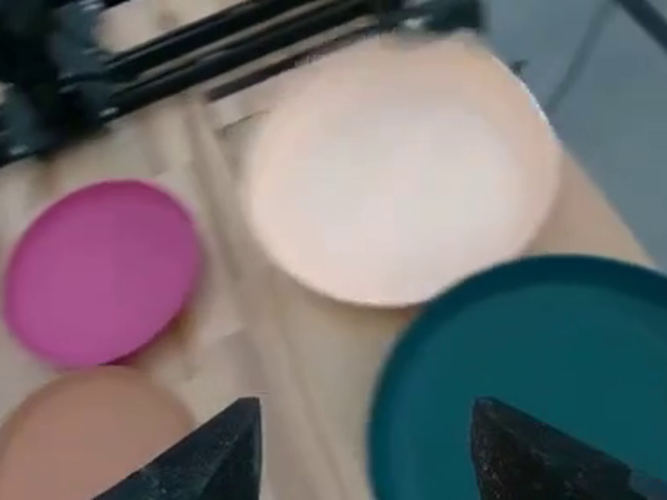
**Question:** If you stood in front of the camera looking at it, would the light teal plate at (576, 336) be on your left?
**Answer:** yes

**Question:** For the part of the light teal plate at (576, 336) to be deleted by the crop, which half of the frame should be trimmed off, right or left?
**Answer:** right

